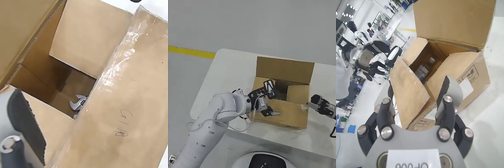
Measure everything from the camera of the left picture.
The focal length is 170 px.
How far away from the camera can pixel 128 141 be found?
0.661 feet

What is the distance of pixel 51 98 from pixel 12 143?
313 mm

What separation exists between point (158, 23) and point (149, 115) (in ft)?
0.461

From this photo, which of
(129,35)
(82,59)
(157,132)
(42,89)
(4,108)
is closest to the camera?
(4,108)

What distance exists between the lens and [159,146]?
19.9 centimetres

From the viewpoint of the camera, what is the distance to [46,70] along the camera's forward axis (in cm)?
34.4

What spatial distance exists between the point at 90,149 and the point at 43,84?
0.195 metres

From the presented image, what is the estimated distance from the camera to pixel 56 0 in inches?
11.37

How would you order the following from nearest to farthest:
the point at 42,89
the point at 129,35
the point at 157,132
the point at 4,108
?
the point at 4,108 < the point at 157,132 < the point at 129,35 < the point at 42,89

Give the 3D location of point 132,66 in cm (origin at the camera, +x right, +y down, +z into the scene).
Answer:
(6.8, -2.5, 22.8)

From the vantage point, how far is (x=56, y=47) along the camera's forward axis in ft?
1.036

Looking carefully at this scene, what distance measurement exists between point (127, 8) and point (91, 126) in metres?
0.361

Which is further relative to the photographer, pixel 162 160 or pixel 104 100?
pixel 162 160

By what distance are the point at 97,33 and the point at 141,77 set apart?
0.110m

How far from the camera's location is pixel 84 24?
0.287 metres

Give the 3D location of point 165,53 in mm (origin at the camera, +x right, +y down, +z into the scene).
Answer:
(118, -45, 227)

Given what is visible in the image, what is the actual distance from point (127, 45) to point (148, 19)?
0.055 meters

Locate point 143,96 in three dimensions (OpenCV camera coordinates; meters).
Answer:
(0.080, 0.017, 0.215)

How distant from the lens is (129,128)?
0.674 ft

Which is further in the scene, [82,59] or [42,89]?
[42,89]

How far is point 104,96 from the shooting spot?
22.2cm

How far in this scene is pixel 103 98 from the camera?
0.726 ft

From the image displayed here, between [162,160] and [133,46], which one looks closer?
[133,46]
